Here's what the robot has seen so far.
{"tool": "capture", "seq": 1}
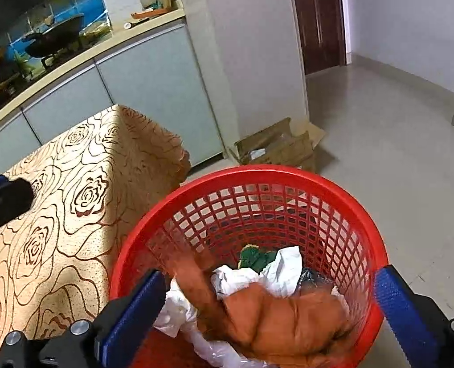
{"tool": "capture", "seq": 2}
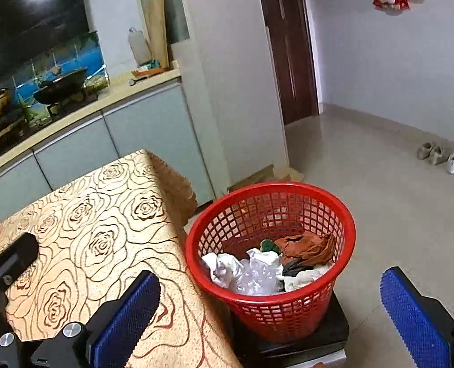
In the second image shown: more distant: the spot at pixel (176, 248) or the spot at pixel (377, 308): the spot at pixel (377, 308)
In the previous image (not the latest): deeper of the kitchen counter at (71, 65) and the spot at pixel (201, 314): the kitchen counter at (71, 65)
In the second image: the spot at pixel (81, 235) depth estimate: 41 centimeters
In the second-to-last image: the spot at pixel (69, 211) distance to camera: 28 centimeters
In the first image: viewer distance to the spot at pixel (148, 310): 9 centimeters
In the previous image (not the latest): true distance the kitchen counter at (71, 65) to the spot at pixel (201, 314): 103 centimeters
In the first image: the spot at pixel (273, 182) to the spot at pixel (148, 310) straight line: 17 centimeters
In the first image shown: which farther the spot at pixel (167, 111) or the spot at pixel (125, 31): the spot at pixel (167, 111)
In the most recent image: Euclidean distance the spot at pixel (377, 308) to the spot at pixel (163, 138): 114 centimeters
